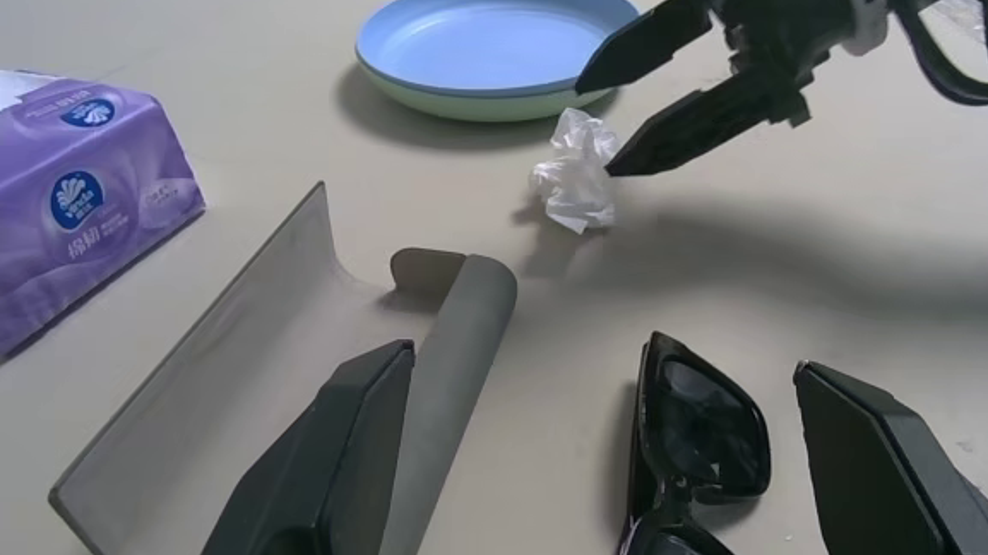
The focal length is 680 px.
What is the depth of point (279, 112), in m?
0.445
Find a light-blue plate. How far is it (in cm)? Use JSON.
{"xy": [504, 38], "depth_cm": 50.4}
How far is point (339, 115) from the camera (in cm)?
44.2
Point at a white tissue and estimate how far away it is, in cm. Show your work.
Location: (569, 182)
Edges: (571, 230), (577, 110)
Span in the image = sqrt((577 - 571)**2 + (230 - 110)**2) = 120 px
Physical span ~ 6.4 cm
Distance = focal length * physical span / span in the image = 680 * 6.4 / 120 = 36.3 cm
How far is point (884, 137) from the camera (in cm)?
42.6
